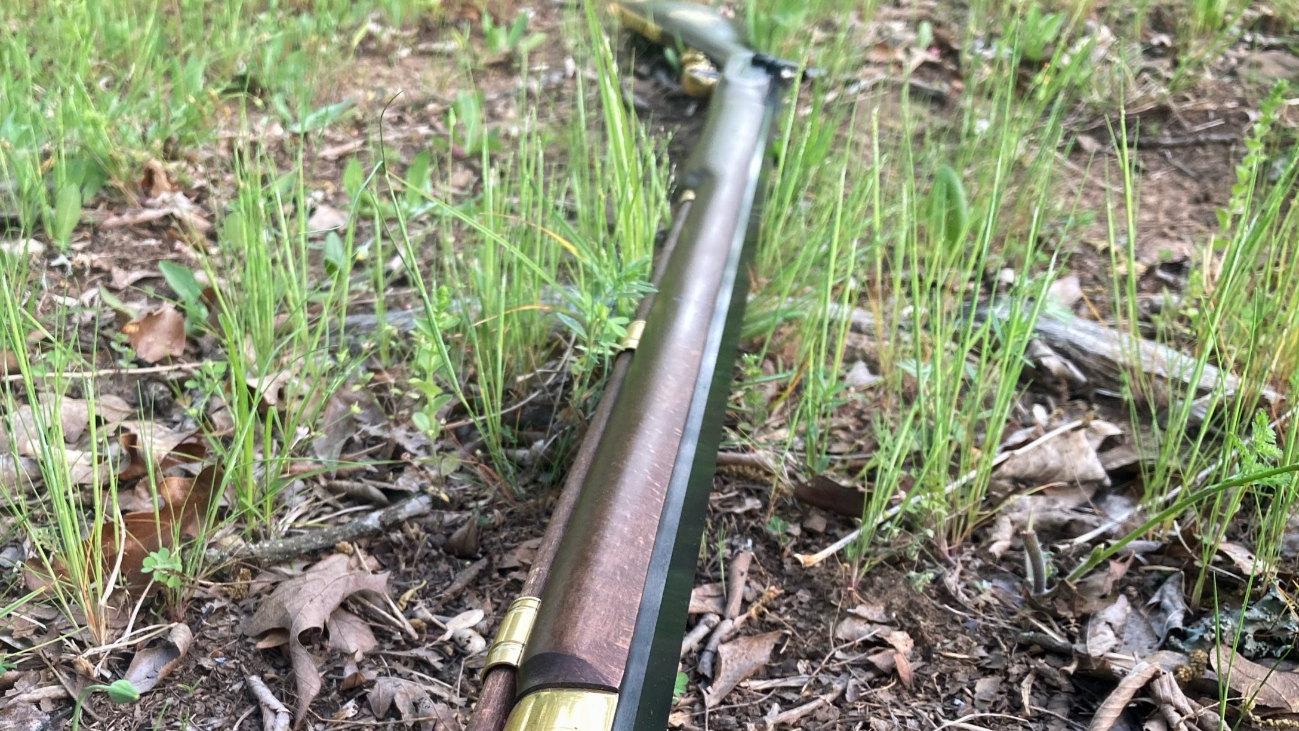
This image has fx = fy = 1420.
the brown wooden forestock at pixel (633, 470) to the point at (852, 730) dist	99 mm
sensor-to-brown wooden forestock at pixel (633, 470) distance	377 mm
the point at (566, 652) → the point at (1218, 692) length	198 mm
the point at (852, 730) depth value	400 mm
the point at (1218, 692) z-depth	401 mm
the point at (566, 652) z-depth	326 mm
